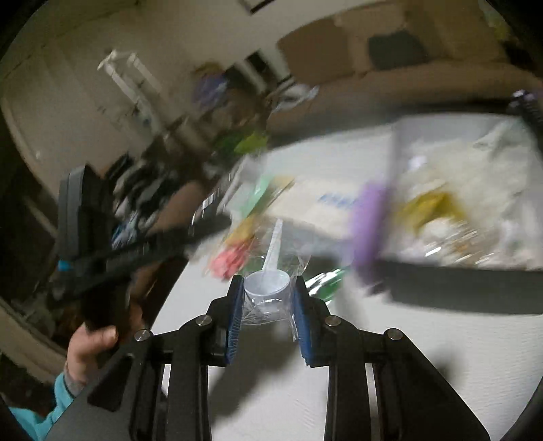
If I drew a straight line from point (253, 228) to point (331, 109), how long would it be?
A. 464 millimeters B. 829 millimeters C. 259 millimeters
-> B.
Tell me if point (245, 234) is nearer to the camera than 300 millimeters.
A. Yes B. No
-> B.
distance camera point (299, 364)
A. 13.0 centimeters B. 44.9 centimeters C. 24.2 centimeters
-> C.
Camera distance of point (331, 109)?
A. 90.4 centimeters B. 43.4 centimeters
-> A.
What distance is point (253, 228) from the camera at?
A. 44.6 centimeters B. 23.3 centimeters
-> A.
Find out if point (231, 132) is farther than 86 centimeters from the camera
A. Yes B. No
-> A.
